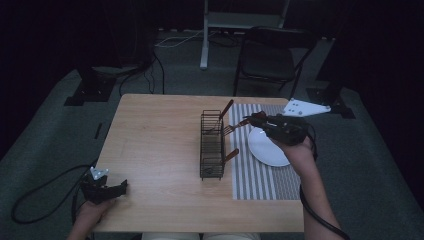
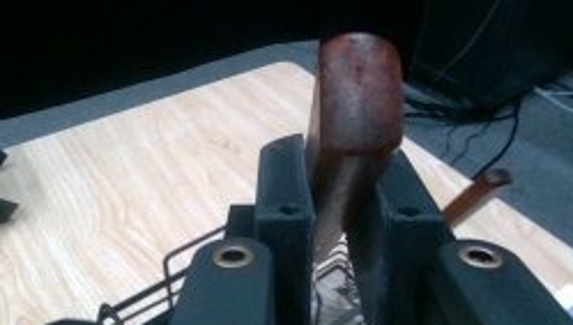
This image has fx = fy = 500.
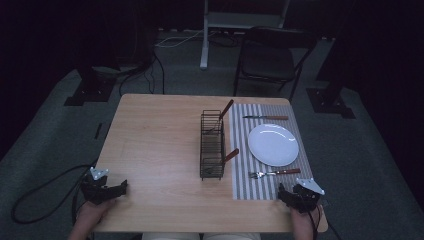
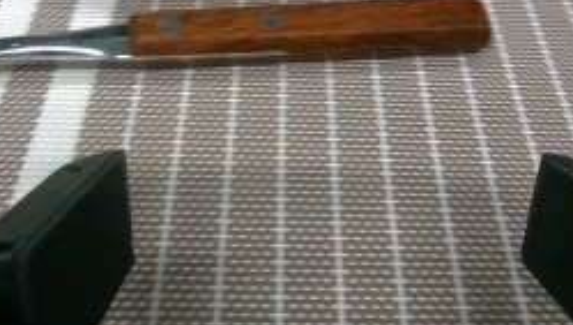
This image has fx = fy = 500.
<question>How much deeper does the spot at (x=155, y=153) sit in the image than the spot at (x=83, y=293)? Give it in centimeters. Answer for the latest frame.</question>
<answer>4.7 cm, approximately.</answer>
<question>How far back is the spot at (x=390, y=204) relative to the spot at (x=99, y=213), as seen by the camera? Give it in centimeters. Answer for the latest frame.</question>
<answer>Just about 3.9 cm.</answer>
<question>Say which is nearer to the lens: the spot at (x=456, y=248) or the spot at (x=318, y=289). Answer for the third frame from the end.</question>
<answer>That's the spot at (x=456, y=248).</answer>
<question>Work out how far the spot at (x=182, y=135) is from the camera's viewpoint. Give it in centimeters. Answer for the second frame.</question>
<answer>Depth: 63.2 cm.</answer>
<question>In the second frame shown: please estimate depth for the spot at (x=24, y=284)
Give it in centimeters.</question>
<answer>Looks like 44.5 cm.</answer>
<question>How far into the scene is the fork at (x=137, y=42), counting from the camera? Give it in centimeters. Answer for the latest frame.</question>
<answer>Roughly 12.7 cm.</answer>
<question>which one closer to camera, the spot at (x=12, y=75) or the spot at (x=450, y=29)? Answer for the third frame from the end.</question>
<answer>The spot at (x=12, y=75).</answer>
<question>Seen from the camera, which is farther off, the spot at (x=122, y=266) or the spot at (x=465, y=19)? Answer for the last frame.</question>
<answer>The spot at (x=465, y=19), I'd say.</answer>
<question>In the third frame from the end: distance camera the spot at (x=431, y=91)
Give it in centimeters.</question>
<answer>186.8 cm from the camera.</answer>
